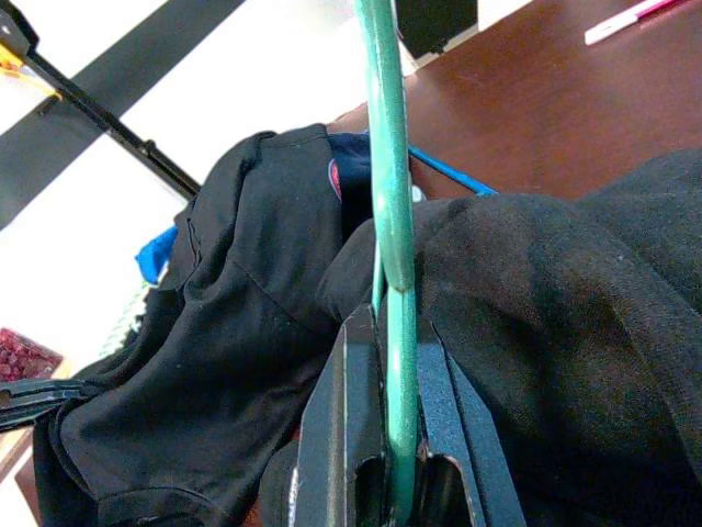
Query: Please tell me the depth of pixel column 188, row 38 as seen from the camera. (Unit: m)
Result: I'd say 0.834 m.
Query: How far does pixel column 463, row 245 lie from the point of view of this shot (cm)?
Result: Its depth is about 12.4 cm.
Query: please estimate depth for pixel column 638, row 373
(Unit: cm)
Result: 9.2 cm, roughly.
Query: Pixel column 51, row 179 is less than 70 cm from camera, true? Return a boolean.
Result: false
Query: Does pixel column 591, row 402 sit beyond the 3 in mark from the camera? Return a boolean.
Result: true
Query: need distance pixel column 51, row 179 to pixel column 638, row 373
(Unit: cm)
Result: Best guess: 97.9 cm.
